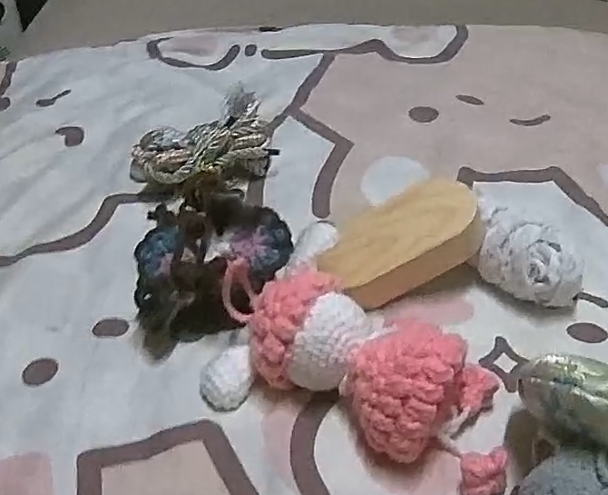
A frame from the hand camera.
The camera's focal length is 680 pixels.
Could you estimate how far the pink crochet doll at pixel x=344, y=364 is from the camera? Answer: About 29cm.
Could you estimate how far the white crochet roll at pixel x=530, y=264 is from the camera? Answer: About 34cm.
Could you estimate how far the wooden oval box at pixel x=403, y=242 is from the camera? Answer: About 35cm.
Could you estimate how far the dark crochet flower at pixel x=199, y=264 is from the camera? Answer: About 33cm.
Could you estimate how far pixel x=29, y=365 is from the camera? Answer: About 33cm.
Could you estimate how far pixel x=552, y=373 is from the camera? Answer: About 24cm.
